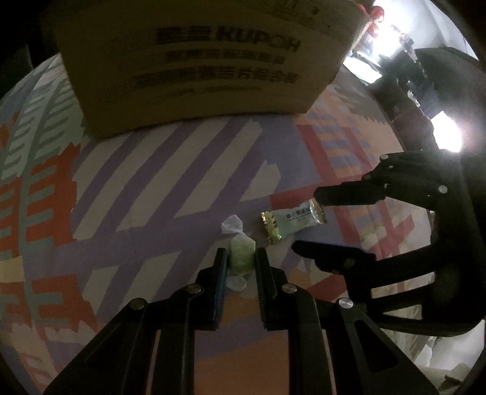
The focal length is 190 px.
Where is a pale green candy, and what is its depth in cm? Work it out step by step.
Location: (242, 246)
Edges: (241, 274), (242, 233)
Size in pixels = √((242 − 241)² + (274 − 233)²) = 41 px
True size ≈ 2.8 cm
Depth = focal length × true size / size in pixels = 190 × 2.8 / 41 = 13.0 cm
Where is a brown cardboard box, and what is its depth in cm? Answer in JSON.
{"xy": [142, 62], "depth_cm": 8.1}
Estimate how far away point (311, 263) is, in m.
0.150
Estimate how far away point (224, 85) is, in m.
0.128
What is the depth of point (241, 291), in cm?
12.9
